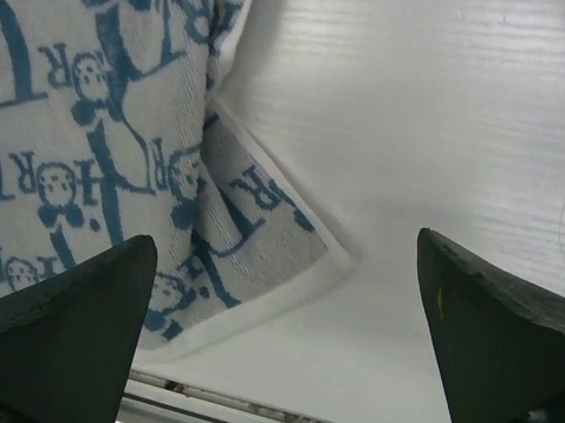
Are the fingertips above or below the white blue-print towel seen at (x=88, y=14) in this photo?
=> below
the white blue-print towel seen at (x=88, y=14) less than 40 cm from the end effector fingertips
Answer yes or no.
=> yes
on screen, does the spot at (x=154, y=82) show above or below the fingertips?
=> above
